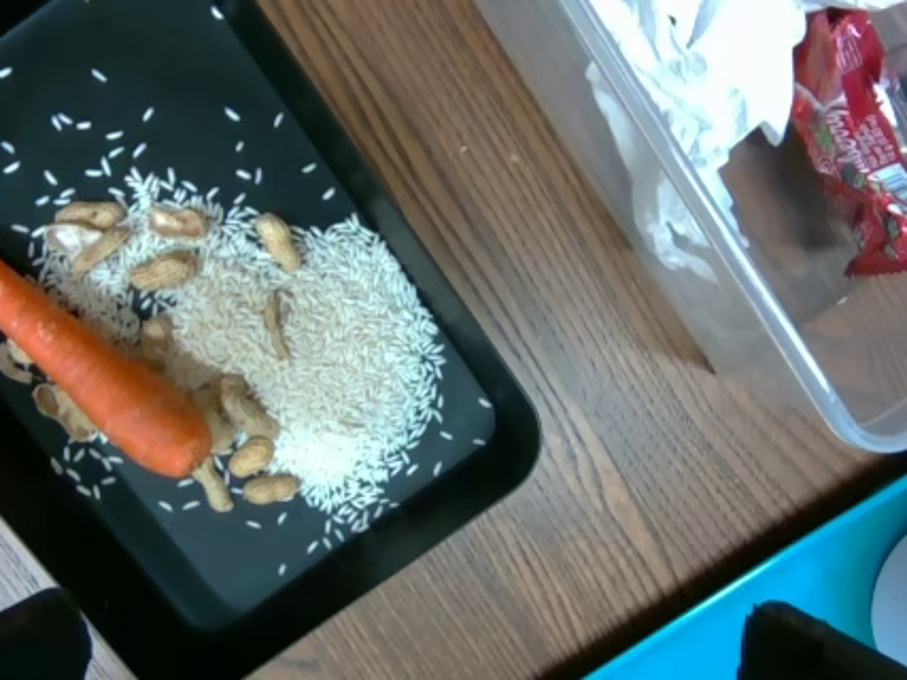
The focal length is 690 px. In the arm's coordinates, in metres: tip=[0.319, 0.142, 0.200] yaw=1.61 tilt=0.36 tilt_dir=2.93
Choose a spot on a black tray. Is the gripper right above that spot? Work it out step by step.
Black tray: at (151, 596)
Where the gripper would land: (371, 413)
Gap right in the image ≈ -0.096 m
Gap up in the image ≈ -0.082 m
Image right, in the arm's axes = (cos(yaw), sin(yaw)) = (cos(1.61), sin(1.61)) = (-0.039, 0.999)
Image up, in the arm's axes = (-sin(yaw), cos(yaw)) = (-0.999, -0.039)
Move = gap right * image right + gap up * image up = -0.096 * (-0.039, 0.999) + (-0.082) * (-0.999, -0.039) = (0.086, -0.093) m
Goal = tip + move = (0.319, 0.142) + (0.086, -0.093) = (0.405, 0.049) m
Length of the move = sqrt(0.086^2 + (-0.093)^2) = 0.127 m
Lined up (within 0.02 m)? 0.127 >= 0.02, so no
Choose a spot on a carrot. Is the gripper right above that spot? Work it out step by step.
Carrot: at (147, 417)
Where the gripper would land: (371, 413)
Gap right in the image ≈ -0.086 m
Gap up in the image ≈ 0.002 m
Image right, in the arm's axes = (cos(yaw), sin(yaw)) = (cos(1.61), sin(1.61)) = (-0.039, 0.999)
Image up, in the arm's axes = (-sin(yaw), cos(yaw)) = (-0.999, -0.039)
Move = gap right * image right + gap up * image up = -0.086 * (-0.039, 0.999) + 0.002 * (-0.999, -0.039) = (0.001, -0.086) m
Goal = tip + move = (0.319, 0.142) + (0.001, -0.086) = (0.320, 0.056) m
Length of the move = sqrt(0.001^2 + (-0.086)^2) = 0.086 m
Lined up (within 0.02 m)? 0.086 >= 0.02, so no
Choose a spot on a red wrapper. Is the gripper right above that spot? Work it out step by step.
Red wrapper: at (842, 109)
Where the gripper would land: (371, 413)
Gap right in the image ≈ 0.173 m
Gap up in the image ≈ 0.119 m
Image right, in the arm's axes = (cos(yaw), sin(yaw)) = (cos(1.61), sin(1.61)) = (-0.039, 0.999)
Image up, in the arm's axes = (-sin(yaw), cos(yaw)) = (-0.999, -0.039)
Move = gap right * image right + gap up * image up = 0.173 * (-0.039, 0.999) + 0.119 * (-0.999, -0.039) = (-0.126, 0.168) m
Goal = tip + move = (0.319, 0.142) + (-0.126, 0.168) = (0.193, 0.310) m
Length of the move = sqrt((-0.126)^2 + 0.168^2) = 0.210 m
Lined up (within 0.02 m)? 0.210 >= 0.02, so no
